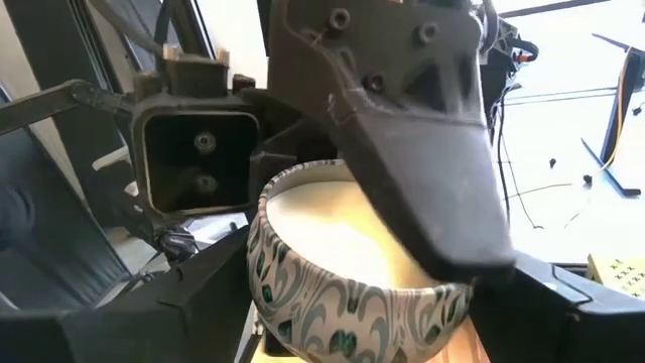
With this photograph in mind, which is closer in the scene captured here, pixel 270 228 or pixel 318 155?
pixel 270 228

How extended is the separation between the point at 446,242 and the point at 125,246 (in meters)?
2.529

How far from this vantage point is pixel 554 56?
2942 millimetres

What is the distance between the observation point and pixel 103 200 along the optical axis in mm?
1928

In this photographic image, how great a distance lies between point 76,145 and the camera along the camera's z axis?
1.748m

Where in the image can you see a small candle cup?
[352,277]

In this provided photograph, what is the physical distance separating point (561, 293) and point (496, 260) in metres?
0.014

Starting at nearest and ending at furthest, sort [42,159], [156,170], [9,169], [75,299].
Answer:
[156,170], [9,169], [42,159], [75,299]

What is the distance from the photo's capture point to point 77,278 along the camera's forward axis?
1.822 m

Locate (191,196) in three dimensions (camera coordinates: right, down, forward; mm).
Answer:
(-53, 6, 127)

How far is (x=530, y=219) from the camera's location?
6.264ft

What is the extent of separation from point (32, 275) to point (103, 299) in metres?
0.445

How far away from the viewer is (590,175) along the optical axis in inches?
84.58

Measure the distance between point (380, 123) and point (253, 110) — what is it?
0.061m

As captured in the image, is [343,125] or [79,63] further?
[79,63]

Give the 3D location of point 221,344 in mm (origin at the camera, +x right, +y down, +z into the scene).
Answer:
(-25, 38, 76)

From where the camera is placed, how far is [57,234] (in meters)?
1.705

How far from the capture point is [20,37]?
58.75 inches
